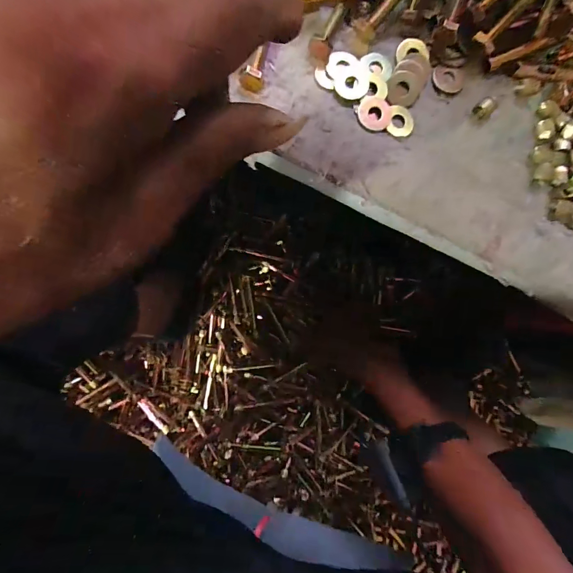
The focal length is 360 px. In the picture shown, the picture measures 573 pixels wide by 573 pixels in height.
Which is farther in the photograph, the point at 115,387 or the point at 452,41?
the point at 115,387

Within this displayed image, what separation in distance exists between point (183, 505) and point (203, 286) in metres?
0.34

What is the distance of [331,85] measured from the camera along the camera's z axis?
260 millimetres

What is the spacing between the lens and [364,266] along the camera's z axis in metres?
0.61

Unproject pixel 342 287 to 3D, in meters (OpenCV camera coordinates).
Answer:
(0.095, 0.001, 0.612)

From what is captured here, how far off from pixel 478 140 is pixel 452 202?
2.18 inches

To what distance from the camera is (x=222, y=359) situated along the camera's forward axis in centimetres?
60.5

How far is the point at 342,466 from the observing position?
1.877ft

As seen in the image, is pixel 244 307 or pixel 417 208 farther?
pixel 244 307

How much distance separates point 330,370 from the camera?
1.982 feet

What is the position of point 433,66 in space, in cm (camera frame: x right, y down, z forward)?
(11.0, -16.4, 26.8)

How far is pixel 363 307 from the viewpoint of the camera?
2.028 feet

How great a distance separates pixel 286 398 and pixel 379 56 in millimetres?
491

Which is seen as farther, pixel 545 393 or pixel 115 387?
pixel 545 393

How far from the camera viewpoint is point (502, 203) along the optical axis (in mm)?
265

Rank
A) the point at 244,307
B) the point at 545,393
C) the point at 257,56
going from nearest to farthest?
1. the point at 257,56
2. the point at 244,307
3. the point at 545,393

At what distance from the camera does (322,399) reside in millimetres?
594

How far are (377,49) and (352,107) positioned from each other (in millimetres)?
52

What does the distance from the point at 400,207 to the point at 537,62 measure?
15.0 centimetres

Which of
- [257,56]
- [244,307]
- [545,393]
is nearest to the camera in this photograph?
[257,56]

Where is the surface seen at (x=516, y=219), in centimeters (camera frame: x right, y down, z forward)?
(17.0, -4.9, 26.5)

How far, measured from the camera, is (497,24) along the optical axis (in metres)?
0.26

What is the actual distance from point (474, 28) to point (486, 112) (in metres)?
0.06
